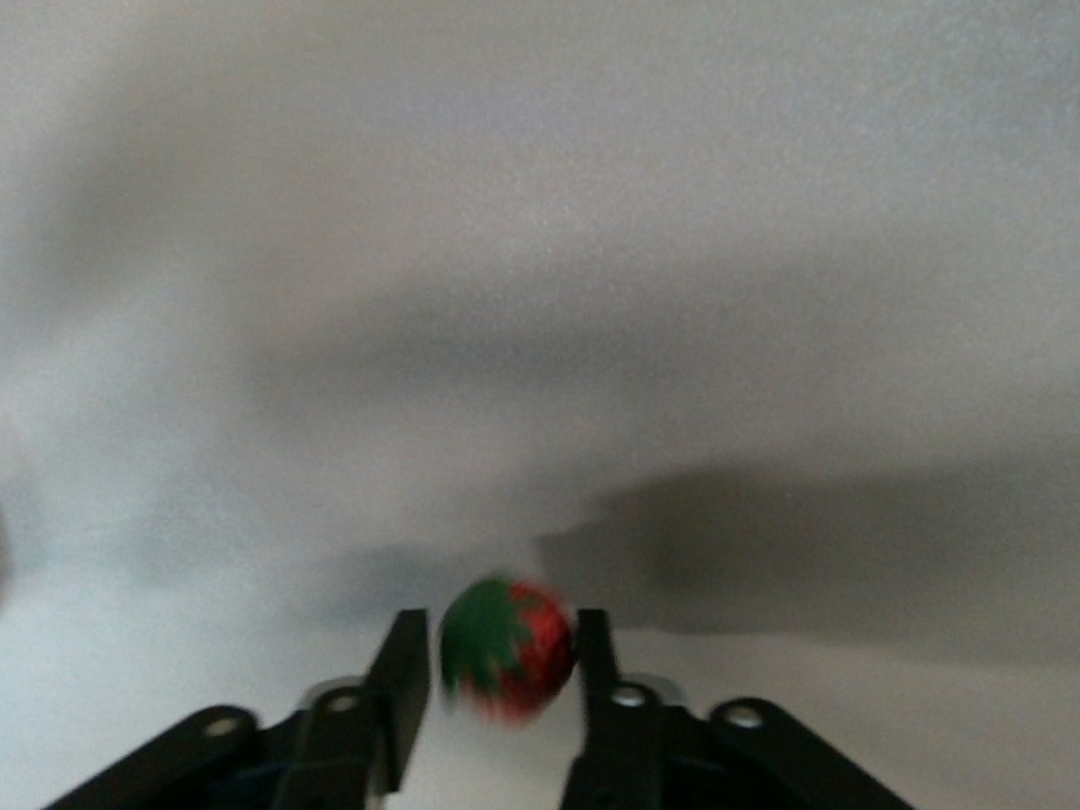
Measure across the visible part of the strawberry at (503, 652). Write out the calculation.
True span ≈ 2.8 cm
Edge pixels: (479, 705), (535, 584)
Span in pixels = √((535 - 479)² + (705 - 584)²) = 133 px
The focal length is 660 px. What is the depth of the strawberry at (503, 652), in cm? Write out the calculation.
Distance from the camera = focal length × true span / span in pixels = 660 × 2.8 / 133 = 13.9 cm
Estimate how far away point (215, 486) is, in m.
0.230
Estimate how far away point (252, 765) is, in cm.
10.6
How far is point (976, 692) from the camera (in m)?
0.145
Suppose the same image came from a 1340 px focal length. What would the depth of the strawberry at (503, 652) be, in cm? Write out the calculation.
Distance from the camera = focal length × true span / span in pixels = 1340 × 2.8 / 133 = 28.2 cm
